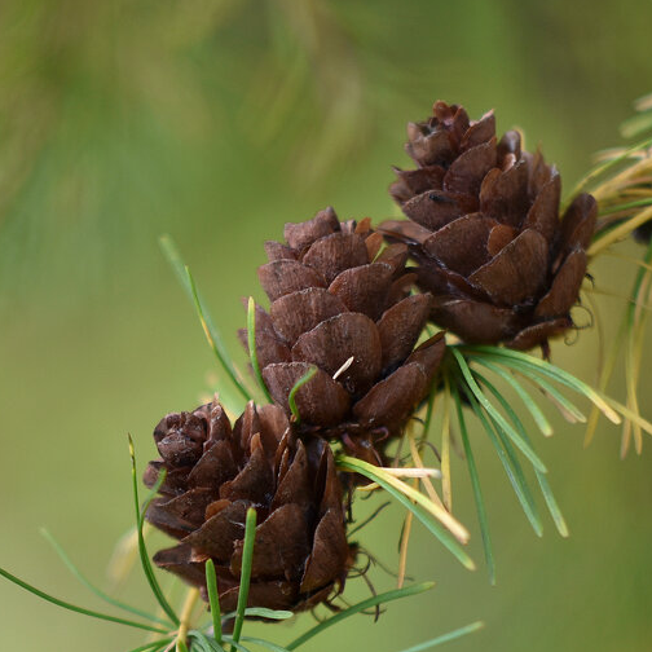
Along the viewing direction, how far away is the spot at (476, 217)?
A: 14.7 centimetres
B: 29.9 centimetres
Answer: A: 14.7 centimetres
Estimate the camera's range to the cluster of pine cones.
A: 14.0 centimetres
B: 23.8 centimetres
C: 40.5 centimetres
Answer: A: 14.0 centimetres
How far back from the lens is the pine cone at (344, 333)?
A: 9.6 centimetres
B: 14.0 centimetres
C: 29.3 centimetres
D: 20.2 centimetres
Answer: B: 14.0 centimetres
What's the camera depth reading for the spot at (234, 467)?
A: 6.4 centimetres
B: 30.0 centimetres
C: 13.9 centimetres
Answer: C: 13.9 centimetres
